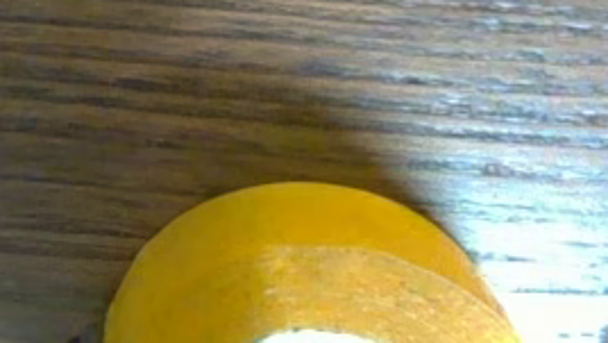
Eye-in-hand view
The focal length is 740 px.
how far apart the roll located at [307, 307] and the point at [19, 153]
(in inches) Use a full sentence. The real-world distance between the roll located at [307, 307] and the point at [19, 153] is approximately 1.5 in.
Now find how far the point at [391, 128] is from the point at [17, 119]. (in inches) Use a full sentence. A string stretched from the point at [17, 119] to the point at [391, 128] would measure 1.8 in.
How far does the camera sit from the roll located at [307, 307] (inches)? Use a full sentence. Measured from the camera, the roll located at [307, 307] is 3.2 in away.
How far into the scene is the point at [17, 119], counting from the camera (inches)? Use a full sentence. The distance from the camera to the point at [17, 119] is 3.4 in.
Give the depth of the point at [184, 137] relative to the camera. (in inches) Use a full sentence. The distance from the camera to the point at [184, 137] is 3.5 in.
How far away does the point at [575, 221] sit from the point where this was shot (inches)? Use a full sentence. The camera sees the point at [575, 221] at a depth of 4.0 in.
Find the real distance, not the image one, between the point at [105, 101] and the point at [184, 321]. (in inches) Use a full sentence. Measured in 3D, the distance from the point at [105, 101] to the point at [184, 321] is 1.1 in.
